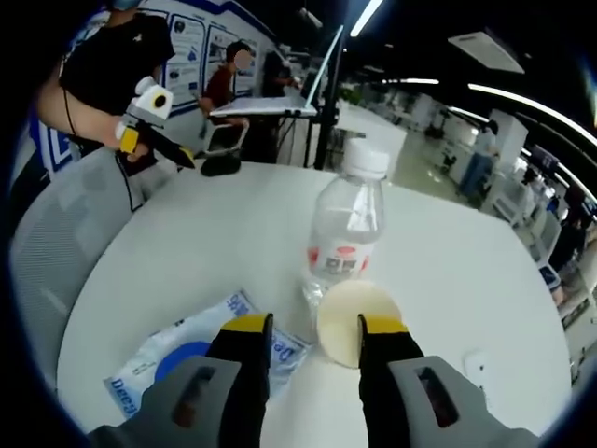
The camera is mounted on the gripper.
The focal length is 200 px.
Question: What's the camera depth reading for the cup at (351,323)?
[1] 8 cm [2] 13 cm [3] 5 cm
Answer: 2

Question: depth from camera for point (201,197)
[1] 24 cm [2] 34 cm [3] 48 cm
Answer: 2

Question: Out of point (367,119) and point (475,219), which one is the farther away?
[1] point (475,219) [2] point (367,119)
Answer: 2

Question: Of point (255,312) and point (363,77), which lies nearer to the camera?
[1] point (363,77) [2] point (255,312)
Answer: 2

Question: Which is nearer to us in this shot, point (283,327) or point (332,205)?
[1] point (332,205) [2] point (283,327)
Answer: 1

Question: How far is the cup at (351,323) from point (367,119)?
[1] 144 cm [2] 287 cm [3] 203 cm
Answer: 3

